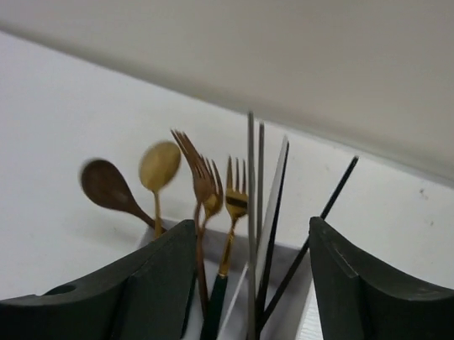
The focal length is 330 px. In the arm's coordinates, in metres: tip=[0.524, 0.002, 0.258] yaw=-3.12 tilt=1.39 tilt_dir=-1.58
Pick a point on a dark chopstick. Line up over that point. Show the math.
Dark chopstick: pixel (261, 322)
Spot straight below the gripper: (228, 307)
Gap right in the picture ≈ 0.023 m
Gap up in the picture ≈ -0.024 m
Picture right, in the arm's axes = (cos(yaw), sin(yaw)) = (cos(-3.12), sin(-3.12)) = (-1.000, -0.022)
Picture up, in the arm's axes = (-sin(yaw), cos(yaw)) = (0.022, -1.000)
Move = gap right × picture right + gap up × picture up = 0.023 × (-1.000, -0.022) + (-0.024) × (0.022, -1.000) = (-0.024, 0.023) m
Goal = tip + move = (0.524, 0.002) + (-0.024, 0.023) = (0.500, 0.025) m
Length of the move = √((-0.024)² + 0.023²) = 0.033 m
Lined up before moving (within 0.02 m)? 0.033 ≥ 0.02, so no
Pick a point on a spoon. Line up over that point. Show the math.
Spoon: pixel (160, 161)
Spot straight below the gripper: (228, 307)
Gap right in the picture ≈ -0.066 m
Gap up in the picture ≈ 0.095 m
Picture right, in the arm's axes = (cos(yaw), sin(yaw)) = (cos(-3.12), sin(-3.12)) = (-1.000, -0.022)
Picture up, in the arm's axes = (-sin(yaw), cos(yaw)) = (0.022, -1.000)
Move = gap right × picture right + gap up × picture up = -0.066 × (-1.000, -0.022) + 0.095 × (0.022, -1.000) = (0.068, -0.094) m
Goal = tip + move = (0.524, 0.002) + (0.068, -0.094) = (0.592, -0.092) m
Length of the move = √(0.068² + (-0.094)²) = 0.116 m
Lined up before moving (within 0.02 m)? 0.116 ≥ 0.02, so no
